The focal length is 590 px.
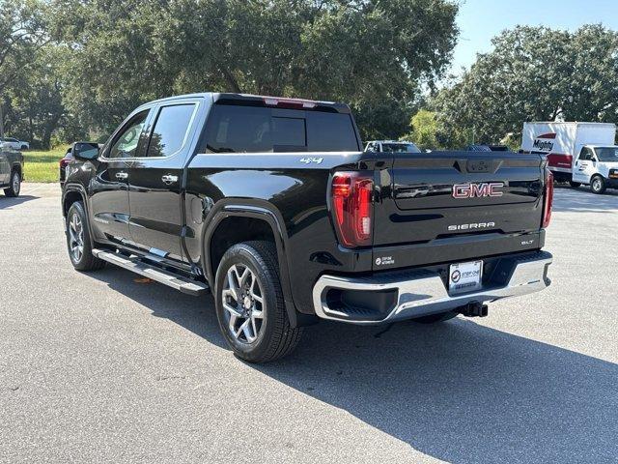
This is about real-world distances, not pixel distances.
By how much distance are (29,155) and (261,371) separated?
4831cm

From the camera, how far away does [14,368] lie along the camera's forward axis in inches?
163

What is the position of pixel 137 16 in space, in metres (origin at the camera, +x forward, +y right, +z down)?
(21.19, -6.17, -7.73)

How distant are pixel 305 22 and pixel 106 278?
1548 centimetres

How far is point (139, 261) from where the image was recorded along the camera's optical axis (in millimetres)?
5762

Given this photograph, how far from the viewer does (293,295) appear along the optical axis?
3.84 m

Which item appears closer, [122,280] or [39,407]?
[39,407]

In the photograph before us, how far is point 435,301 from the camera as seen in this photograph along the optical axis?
3666 millimetres

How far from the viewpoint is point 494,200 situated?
4.10 meters

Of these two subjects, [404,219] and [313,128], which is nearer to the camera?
[404,219]

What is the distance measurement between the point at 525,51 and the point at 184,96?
3645 centimetres

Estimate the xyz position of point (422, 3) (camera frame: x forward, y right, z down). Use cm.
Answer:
(2245, 433, -871)

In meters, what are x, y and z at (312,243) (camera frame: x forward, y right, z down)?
(3.68, 0.02, 0.07)

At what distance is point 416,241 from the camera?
3723 millimetres

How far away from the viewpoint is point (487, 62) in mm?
38375

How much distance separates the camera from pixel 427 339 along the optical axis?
4.96 m

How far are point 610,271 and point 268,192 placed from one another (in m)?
5.85

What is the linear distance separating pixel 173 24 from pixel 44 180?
7.77 m

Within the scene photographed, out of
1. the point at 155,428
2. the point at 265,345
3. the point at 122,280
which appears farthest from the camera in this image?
the point at 122,280

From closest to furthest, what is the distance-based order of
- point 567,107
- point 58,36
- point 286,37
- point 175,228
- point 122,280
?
1. point 175,228
2. point 122,280
3. point 286,37
4. point 58,36
5. point 567,107

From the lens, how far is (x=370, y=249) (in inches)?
139

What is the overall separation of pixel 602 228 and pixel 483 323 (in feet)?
27.5

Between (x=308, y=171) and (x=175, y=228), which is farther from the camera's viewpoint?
(x=175, y=228)
